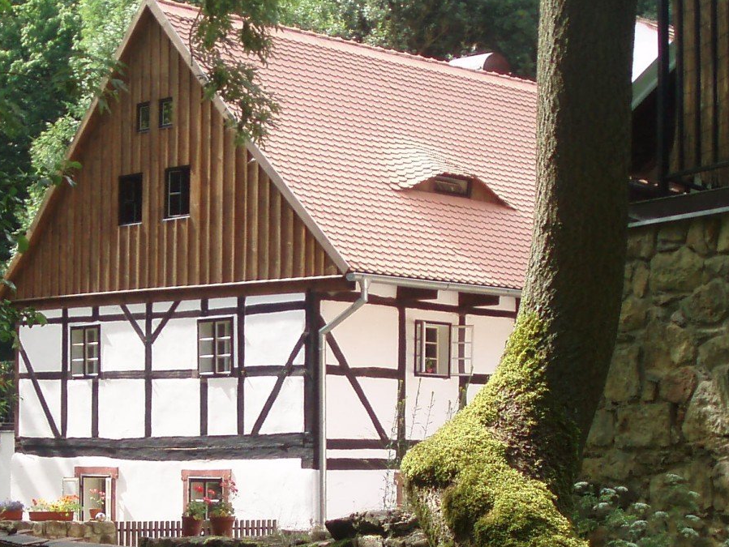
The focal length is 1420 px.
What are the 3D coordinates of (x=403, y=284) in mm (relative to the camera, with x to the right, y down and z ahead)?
(416, 122, 15646)

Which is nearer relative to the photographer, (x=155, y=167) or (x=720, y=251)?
(x=720, y=251)

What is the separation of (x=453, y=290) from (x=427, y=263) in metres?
0.57

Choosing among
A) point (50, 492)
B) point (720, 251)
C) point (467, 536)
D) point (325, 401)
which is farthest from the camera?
point (50, 492)

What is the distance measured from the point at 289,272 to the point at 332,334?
836 mm

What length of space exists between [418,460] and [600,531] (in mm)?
1266

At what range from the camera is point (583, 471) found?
4.90m

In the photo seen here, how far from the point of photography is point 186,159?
17.3 metres

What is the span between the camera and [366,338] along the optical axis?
16114 mm

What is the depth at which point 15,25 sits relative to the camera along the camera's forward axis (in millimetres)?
24674

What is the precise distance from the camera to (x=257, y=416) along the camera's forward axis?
53.3 feet

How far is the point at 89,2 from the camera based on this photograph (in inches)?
982

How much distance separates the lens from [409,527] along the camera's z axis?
219 inches

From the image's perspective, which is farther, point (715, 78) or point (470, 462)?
point (715, 78)

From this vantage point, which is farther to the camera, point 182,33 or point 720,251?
point 182,33

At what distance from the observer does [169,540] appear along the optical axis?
7464mm

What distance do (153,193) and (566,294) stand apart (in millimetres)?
14291

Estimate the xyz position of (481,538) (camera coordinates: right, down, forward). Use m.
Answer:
(0.27, 0.61, 3.29)

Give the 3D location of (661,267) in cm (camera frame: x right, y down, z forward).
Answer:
(97, -2, 479)

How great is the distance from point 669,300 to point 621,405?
38cm

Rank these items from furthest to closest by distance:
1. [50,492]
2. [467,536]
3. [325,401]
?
[50,492] > [325,401] > [467,536]

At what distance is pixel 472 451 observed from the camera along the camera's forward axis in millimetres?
3519

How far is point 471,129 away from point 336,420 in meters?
5.53
